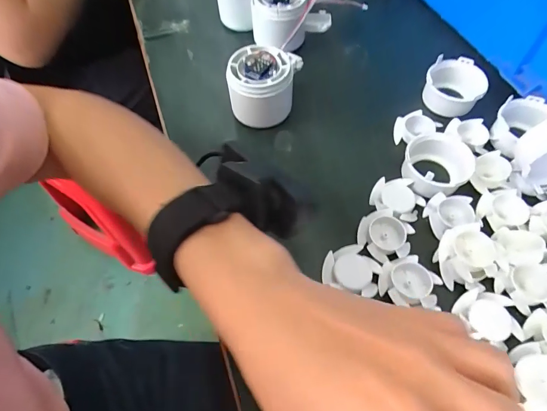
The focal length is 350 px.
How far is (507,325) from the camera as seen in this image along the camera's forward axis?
0.23 m

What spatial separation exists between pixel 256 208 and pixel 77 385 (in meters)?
0.32

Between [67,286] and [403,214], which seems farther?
[67,286]

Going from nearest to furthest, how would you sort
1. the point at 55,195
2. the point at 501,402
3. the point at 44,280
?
the point at 501,402, the point at 55,195, the point at 44,280

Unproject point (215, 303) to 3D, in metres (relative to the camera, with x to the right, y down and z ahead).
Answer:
(-0.027, 0.045, 0.159)

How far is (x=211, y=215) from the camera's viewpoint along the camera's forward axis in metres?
0.18

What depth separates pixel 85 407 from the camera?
35.4 cm

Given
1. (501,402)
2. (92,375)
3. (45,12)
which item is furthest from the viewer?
(45,12)

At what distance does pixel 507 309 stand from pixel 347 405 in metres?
0.17

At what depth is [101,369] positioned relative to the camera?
0.38m

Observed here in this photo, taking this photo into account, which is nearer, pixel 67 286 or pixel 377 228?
pixel 377 228

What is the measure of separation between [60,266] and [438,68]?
1.08 meters

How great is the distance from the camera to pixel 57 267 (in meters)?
1.02

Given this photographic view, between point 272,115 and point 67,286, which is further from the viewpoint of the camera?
point 67,286

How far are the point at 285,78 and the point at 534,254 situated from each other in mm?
232

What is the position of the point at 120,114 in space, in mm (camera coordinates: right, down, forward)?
(-105, -62, 241)

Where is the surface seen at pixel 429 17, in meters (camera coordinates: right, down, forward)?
(0.194, -0.234, 0.435)

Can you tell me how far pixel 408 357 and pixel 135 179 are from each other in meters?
0.17

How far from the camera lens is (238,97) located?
30.7 cm

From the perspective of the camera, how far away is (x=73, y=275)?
102.9cm

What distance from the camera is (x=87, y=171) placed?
0.735 feet

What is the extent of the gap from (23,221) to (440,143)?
1.09 m

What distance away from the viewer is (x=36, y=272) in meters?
1.00
